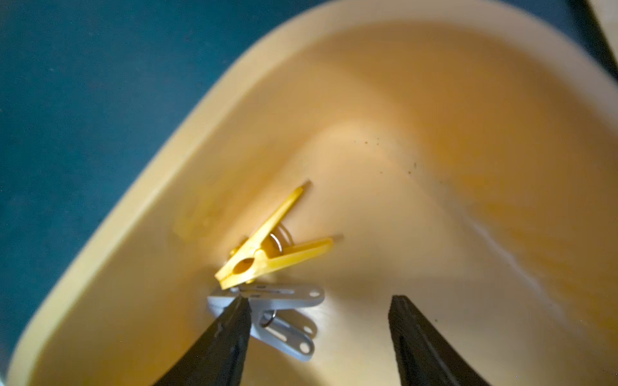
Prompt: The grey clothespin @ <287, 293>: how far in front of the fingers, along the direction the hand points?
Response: 15 mm

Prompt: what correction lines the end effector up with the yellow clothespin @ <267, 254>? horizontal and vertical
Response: left by 25 mm, then up by 15 mm

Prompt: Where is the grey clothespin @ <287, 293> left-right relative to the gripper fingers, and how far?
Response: left by 16 mm

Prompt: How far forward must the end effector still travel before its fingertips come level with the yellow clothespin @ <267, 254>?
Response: 19 mm

